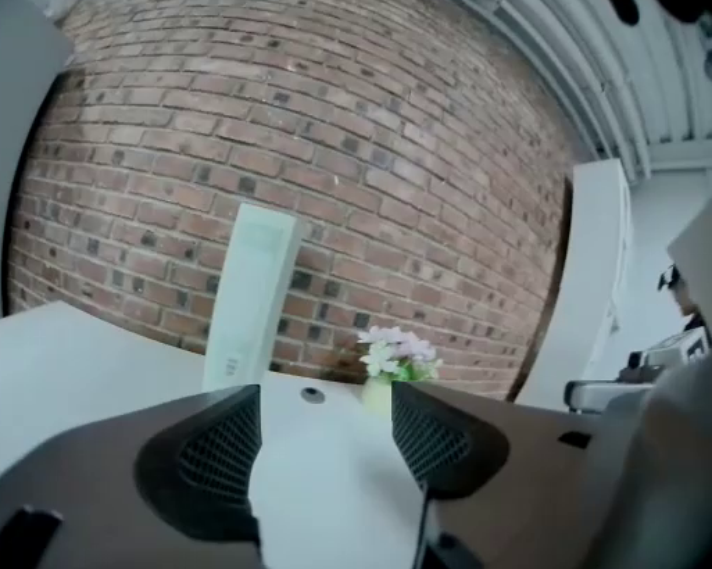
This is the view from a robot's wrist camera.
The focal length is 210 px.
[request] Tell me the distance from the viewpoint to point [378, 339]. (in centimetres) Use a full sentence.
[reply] The camera depth at point [378, 339] is 45.3 cm.
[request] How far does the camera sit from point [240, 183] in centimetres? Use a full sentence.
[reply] Point [240, 183] is at a depth of 39.6 cm.
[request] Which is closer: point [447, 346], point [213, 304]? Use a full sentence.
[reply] Weighing point [447, 346] against point [213, 304] for camera distance, the nearer is point [213, 304].
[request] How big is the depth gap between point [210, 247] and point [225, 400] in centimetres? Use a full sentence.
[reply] Point [210, 247] sits deeper in the scene than point [225, 400], by 33.0 cm.
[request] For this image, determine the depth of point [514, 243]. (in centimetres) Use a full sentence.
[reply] From where the picture was taken, point [514, 243] is about 71.7 cm away.
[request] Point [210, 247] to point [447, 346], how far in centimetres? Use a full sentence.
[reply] The actual distance between point [210, 247] and point [447, 346] is close to 75.2 cm.
